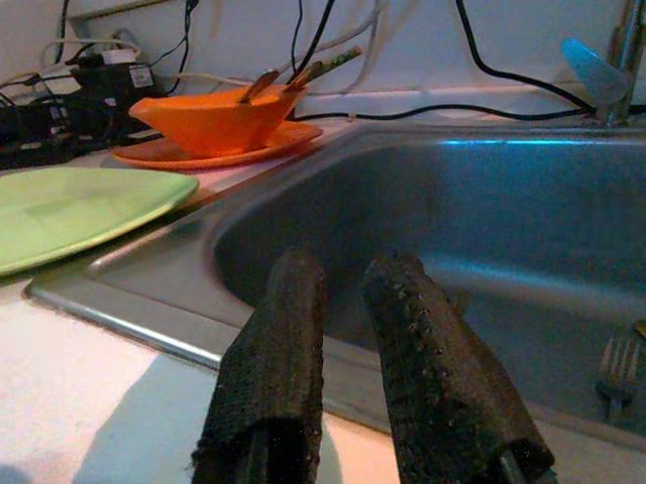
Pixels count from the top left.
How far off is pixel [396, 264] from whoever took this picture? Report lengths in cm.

9.2

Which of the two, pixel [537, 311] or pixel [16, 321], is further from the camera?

pixel [537, 311]

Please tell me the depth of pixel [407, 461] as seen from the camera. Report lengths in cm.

6.7

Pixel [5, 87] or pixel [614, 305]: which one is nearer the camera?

pixel [614, 305]

